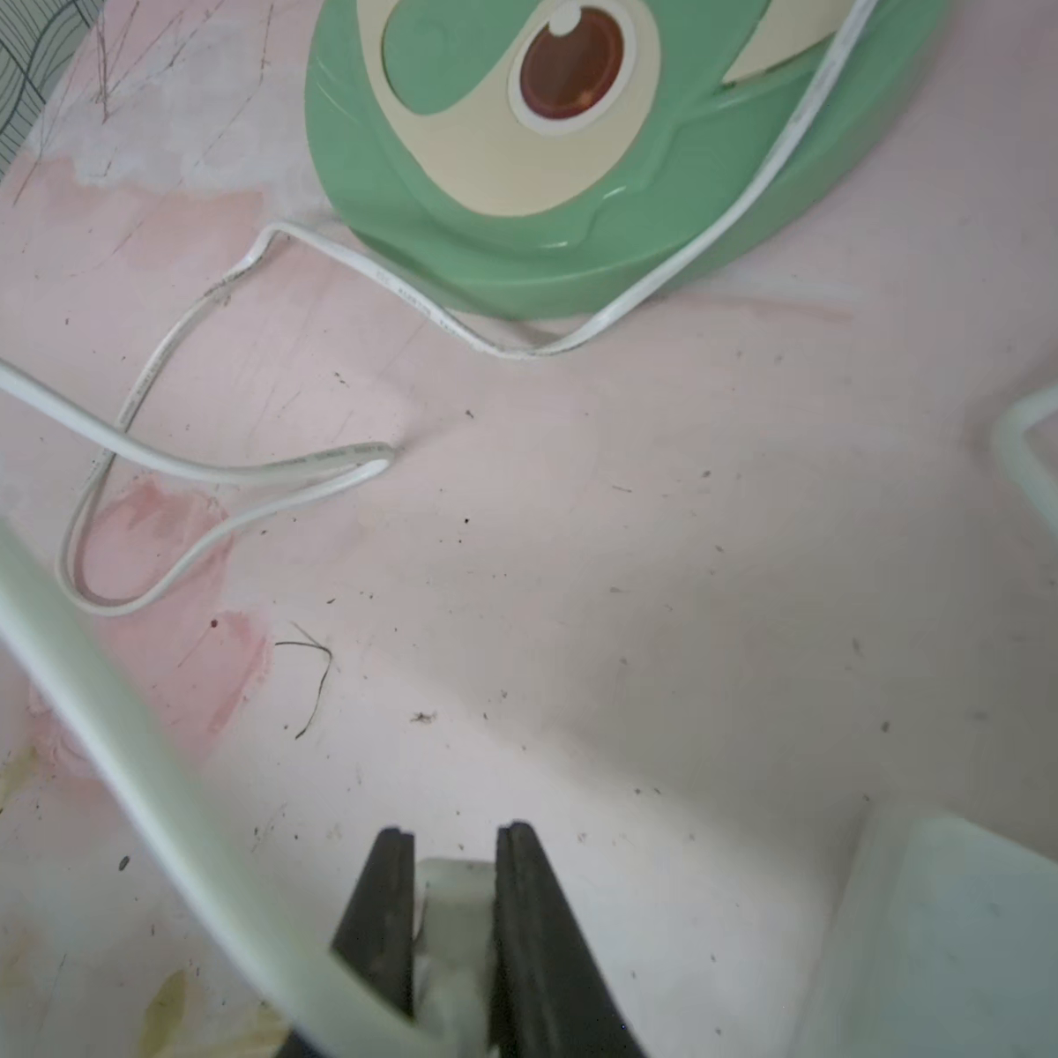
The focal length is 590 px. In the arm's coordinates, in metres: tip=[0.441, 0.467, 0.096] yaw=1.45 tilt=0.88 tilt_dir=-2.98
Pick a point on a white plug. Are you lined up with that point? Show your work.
White plug: at (449, 915)
Going straight down, the gripper lands at: (451, 859)
Offset right in the image ≈ 0.007 m
Offset up in the image ≈ -0.004 m
Image right, in the arm's axes = (cos(yaw), sin(yaw)) = (cos(1.45), sin(1.45)) = (0.121, 0.993)
Image up, in the arm's axes = (-sin(yaw), cos(yaw)) = (-0.993, 0.121)
Move = offset right × image right + offset up × image up = 0.007 × (0.121, 0.993) + (-0.004) × (-0.993, 0.121) = (0.005, 0.006) m
Goal = tip + move = (0.441, 0.467) + (0.005, 0.006) = (0.446, 0.473) m
Length of the move = √(0.005² + 0.006²) = 0.008 m
Lined up (within 0.02 m)? 0.008 < 0.02, so yes
